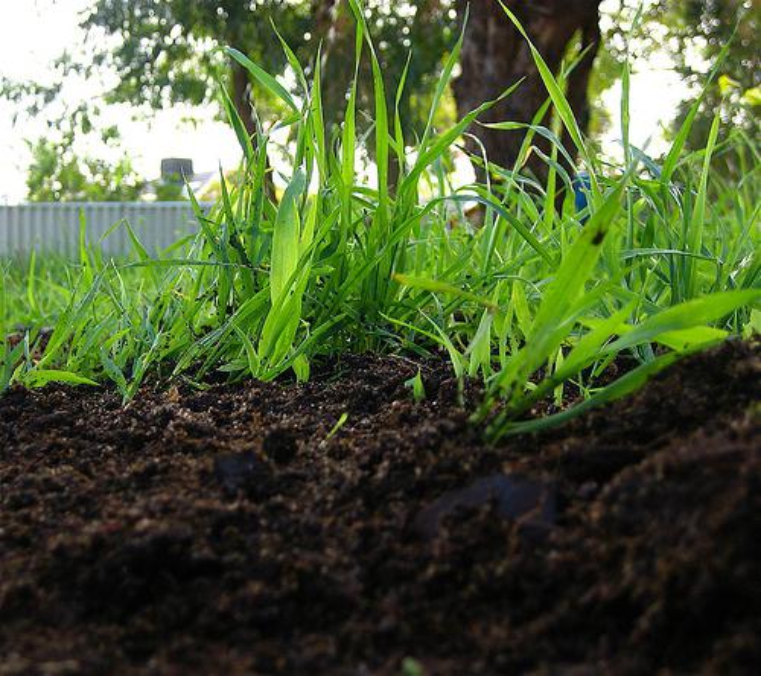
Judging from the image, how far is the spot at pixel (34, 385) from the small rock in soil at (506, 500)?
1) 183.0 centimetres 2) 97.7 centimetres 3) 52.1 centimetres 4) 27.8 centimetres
4
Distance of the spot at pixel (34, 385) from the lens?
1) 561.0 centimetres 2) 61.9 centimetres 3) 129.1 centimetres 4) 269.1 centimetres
2
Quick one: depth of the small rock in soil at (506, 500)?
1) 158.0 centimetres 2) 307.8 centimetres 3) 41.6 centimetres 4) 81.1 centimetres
3
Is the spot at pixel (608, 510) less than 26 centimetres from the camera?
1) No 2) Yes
1
